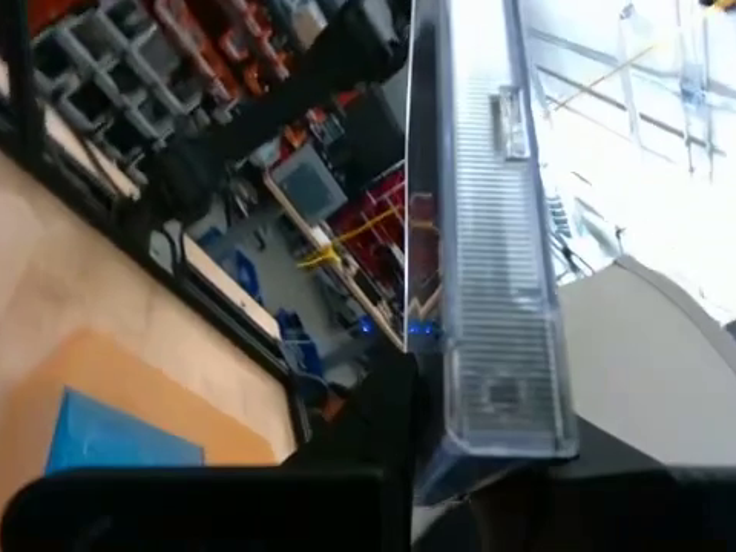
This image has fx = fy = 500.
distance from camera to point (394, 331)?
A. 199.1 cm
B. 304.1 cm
B. 304.1 cm
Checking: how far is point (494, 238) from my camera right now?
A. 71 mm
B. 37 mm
A. 71 mm
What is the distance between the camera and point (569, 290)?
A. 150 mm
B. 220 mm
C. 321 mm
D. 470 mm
D. 470 mm
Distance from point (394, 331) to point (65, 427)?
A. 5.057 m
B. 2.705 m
B. 2.705 m
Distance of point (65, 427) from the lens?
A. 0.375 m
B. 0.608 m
A. 0.375 m
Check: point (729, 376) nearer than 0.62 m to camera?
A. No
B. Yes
B. Yes
